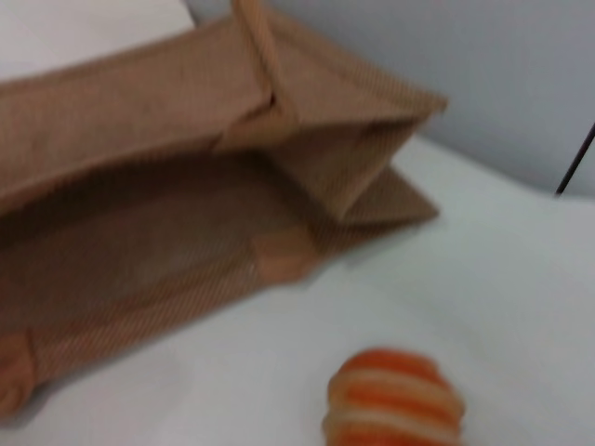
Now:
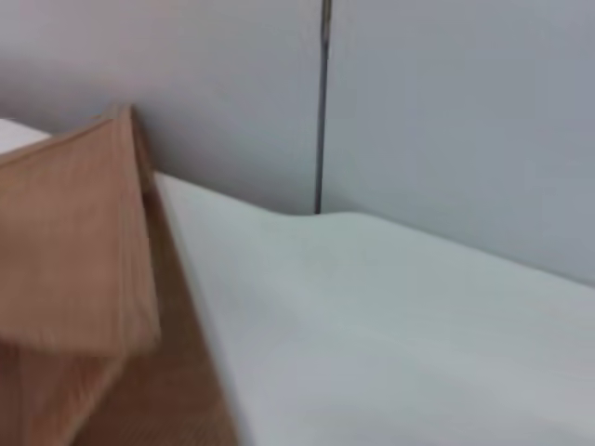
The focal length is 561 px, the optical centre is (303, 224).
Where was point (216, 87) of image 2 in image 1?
[495, 61]
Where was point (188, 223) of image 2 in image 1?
[437, 182]
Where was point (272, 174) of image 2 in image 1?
[521, 153]
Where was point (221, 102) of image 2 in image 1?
[494, 76]
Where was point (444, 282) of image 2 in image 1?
out of view
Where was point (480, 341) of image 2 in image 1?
out of view
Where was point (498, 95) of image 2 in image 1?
out of view
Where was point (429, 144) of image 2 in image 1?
out of view
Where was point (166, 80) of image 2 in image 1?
[443, 47]
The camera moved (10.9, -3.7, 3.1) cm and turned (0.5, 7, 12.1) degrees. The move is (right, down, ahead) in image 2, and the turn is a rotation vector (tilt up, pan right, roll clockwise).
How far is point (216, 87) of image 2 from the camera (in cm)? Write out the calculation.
In image 1: (495, 61)
Lens distortion: small
Without the rotation = (495, 61) rotated by (-0.5, -7, -12.1) degrees = (385, 43)
Shift in x = 385 - 216 = 169 px
Pixels from centre = 385 - 303 = 82 px
Depth = (focal length × move right - pixels from centre × move ahead) / shift = (561 × 10.9 - 82 × 3.1) / 169 = (6114.9 - 254.2) / 169 = 5860.7 / 169 = 34.7 cm
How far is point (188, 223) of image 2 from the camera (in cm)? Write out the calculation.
In image 1: (437, 182)
Lens distortion: small
Without the rotation = (437, 182) rotated by (-0.5, -7, -12.1) degrees = (356, 168)
Shift in x = 356 - 188 = 168 px
Pixels from centre = 356 - 303 = 53 px
Depth = (focal length × move right - pixels from centre × move ahead) / shift = (561 × 10.9 - 53 × 3.1) / 168 = (6114.9 - 164.3) / 168 = 5950.6 / 168 = 35.4 cm
